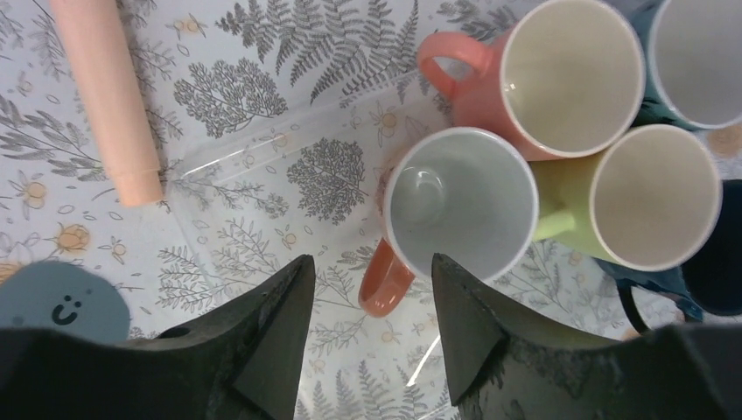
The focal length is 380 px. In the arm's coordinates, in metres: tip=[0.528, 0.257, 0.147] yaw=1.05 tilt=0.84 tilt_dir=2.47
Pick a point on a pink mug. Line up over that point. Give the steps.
Pink mug: at (549, 92)
Where the gripper would land: (344, 229)
Offset right in the picture ≈ 0.136 m
Offset up in the picture ≈ 0.094 m
Picture right, in the arm's axes = (cos(yaw), sin(yaw)) = (cos(1.05), sin(1.05)) = (0.498, 0.867)
Picture up, in the arm's axes = (-sin(yaw), cos(yaw)) = (-0.867, 0.498)
Move = offset right × picture right + offset up × picture up = 0.136 × (0.498, 0.867) + 0.094 × (-0.867, 0.498) = (-0.014, 0.165) m
Target = tip + move = (0.528, 0.257) + (-0.014, 0.165) = (0.514, 0.422) m
Length of the move = √((-0.014)² + 0.165²) = 0.166 m
Lined up already (within 0.02 m)? 0.166 ≥ 0.02, so no
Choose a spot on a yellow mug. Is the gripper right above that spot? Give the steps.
Yellow mug: at (629, 199)
Where the gripper would land: (344, 229)
Offset right in the picture ≈ 0.173 m
Offset up in the picture ≈ 0.022 m
Picture right, in the arm's axes = (cos(yaw), sin(yaw)) = (cos(1.05), sin(1.05)) = (0.498, 0.867)
Picture up, in the arm's axes = (-sin(yaw), cos(yaw)) = (-0.867, 0.498)
Move = offset right × picture right + offset up × picture up = 0.173 × (0.498, 0.867) + 0.022 × (-0.867, 0.498) = (0.067, 0.161) m
Target = tip + move = (0.528, 0.257) + (0.067, 0.161) = (0.595, 0.418) m
Length of the move = √(0.067² + 0.161²) = 0.174 m
Lined up (within 0.02 m)? 0.174 ≥ 0.02, so no
